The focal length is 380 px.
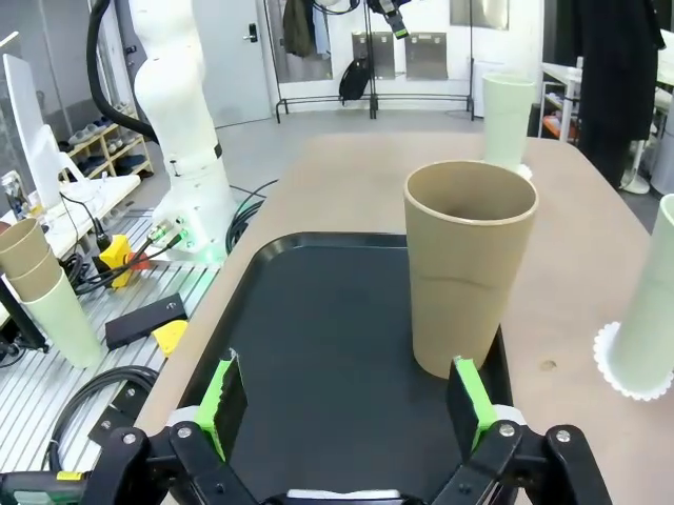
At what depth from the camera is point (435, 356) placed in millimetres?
284

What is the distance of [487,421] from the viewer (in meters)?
0.094

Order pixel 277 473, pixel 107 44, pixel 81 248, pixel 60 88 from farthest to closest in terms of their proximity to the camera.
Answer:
pixel 107 44 → pixel 60 88 → pixel 81 248 → pixel 277 473

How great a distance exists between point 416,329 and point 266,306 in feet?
0.549

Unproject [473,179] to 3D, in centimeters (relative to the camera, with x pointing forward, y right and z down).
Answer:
(25.6, 9.5, -6.1)

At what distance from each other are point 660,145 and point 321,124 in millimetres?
3045

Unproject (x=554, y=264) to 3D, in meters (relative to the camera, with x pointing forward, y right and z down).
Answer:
(0.398, 0.251, 0.000)

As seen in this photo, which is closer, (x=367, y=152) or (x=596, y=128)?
(x=367, y=152)

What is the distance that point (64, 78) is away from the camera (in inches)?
87.49

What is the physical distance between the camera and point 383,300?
0.379 metres

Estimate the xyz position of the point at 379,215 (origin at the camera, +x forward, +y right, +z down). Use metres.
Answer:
(0.511, 0.054, -0.067)

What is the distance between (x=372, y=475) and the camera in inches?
9.44

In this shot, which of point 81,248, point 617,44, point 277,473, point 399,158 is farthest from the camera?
point 617,44

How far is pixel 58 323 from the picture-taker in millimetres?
452

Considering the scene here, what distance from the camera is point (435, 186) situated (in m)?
0.258

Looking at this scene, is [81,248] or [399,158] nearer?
[399,158]

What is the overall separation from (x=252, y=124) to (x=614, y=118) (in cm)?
340.8

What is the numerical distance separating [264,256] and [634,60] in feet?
6.454

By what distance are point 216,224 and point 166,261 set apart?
0.411ft

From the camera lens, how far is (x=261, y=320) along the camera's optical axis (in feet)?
1.222

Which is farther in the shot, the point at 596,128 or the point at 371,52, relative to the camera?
the point at 371,52

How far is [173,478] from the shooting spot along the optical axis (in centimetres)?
8.8

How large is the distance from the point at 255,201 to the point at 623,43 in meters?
1.848
